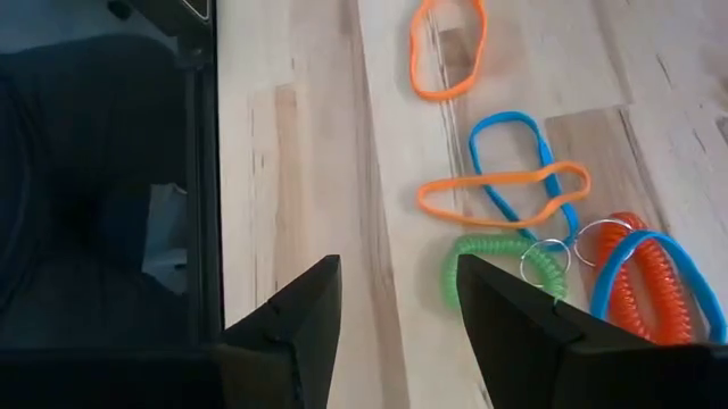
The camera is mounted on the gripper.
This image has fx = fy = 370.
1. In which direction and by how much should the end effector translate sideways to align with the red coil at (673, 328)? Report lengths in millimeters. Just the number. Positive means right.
115
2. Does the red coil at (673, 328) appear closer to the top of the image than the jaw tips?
no
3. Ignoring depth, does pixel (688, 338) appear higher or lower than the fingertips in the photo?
lower
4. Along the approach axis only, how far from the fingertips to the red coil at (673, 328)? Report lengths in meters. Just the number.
0.028
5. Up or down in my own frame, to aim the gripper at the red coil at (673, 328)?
down
